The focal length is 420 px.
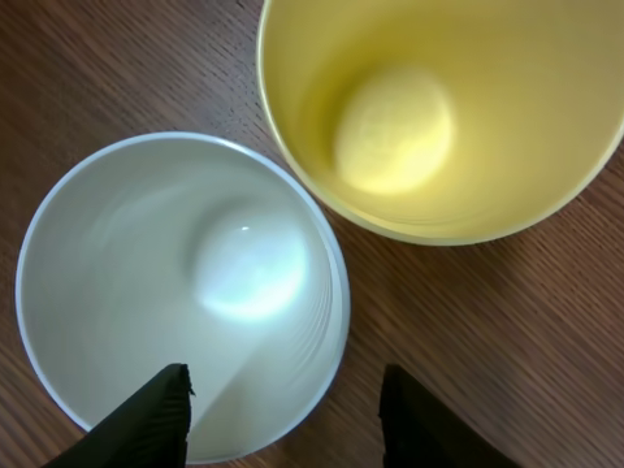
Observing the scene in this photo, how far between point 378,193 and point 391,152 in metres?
0.017

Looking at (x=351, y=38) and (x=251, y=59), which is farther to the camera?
(x=251, y=59)

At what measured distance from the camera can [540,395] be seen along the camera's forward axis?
176mm

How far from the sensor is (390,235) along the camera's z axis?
0.091 metres

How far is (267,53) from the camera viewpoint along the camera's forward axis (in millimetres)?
89

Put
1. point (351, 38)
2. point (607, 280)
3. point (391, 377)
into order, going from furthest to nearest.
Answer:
point (607, 280), point (351, 38), point (391, 377)

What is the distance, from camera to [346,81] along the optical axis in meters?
0.163

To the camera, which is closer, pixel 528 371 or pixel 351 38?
pixel 351 38

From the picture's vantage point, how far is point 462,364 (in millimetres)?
176

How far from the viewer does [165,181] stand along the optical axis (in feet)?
0.410

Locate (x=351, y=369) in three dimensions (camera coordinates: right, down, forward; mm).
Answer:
(16, 57, 178)

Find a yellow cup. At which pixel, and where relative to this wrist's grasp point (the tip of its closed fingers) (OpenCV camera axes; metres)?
[451, 117], offset (0.060, -0.079, 0.072)

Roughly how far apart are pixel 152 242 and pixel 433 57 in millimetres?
120

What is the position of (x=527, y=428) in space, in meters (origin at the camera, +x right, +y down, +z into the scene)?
(0.088, 0.080, 0.177)

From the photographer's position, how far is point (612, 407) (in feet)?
0.573

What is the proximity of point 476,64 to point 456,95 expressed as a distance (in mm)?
23

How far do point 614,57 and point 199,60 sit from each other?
14.2cm

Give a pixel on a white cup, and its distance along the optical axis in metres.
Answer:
[183, 293], 0.168 metres

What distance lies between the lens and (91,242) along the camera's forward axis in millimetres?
113
